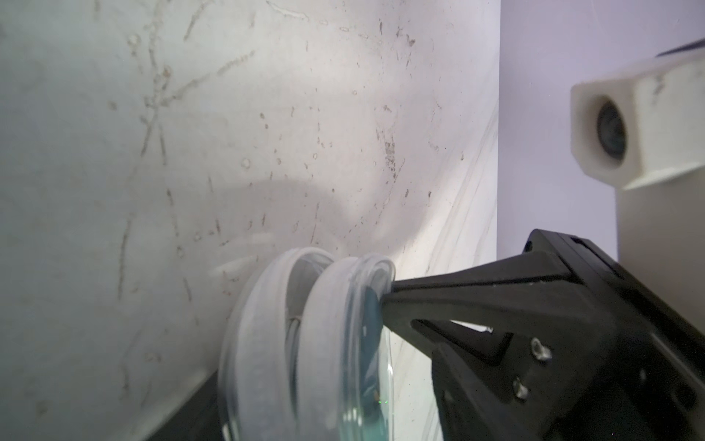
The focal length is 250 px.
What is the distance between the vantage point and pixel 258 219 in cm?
9.7

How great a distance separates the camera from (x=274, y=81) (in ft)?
0.32

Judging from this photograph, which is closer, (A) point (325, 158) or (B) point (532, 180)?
(A) point (325, 158)

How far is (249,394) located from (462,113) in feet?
0.97

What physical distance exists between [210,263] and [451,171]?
0.24 meters

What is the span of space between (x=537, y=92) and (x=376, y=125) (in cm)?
42.7

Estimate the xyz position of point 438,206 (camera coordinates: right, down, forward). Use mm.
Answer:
(87, -10, 235)

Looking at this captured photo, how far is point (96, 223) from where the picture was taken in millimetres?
64

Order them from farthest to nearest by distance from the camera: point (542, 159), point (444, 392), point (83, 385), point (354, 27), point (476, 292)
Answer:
point (542, 159), point (354, 27), point (476, 292), point (444, 392), point (83, 385)

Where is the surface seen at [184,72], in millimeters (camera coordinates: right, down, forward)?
(-50, -41, 76)

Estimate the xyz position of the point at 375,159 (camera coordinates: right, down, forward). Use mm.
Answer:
(17, -33, 154)

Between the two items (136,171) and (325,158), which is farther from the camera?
(325,158)

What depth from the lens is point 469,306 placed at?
0.10 meters

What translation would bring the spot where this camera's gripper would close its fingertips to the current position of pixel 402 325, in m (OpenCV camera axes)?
(0.027, -0.001, 0.026)

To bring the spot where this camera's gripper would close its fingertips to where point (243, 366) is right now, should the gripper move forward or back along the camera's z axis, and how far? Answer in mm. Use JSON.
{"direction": "back", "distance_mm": 23}

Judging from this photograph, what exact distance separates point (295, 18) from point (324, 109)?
0.04 metres

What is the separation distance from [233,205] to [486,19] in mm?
391

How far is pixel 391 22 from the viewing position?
0.517ft

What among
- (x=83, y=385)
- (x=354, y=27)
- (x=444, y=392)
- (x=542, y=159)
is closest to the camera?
(x=83, y=385)

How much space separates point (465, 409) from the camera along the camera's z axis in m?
0.07

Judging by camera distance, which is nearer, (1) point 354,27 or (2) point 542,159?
(1) point 354,27

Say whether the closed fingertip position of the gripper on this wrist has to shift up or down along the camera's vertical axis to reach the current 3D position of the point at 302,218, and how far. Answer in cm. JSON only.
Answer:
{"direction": "up", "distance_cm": 5.0}

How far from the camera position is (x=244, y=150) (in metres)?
0.09

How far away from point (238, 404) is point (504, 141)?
21.42 inches

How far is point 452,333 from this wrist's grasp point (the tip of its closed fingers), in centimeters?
6.3

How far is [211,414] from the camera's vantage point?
2.61 inches

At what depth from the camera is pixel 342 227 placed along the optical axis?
0.14 metres
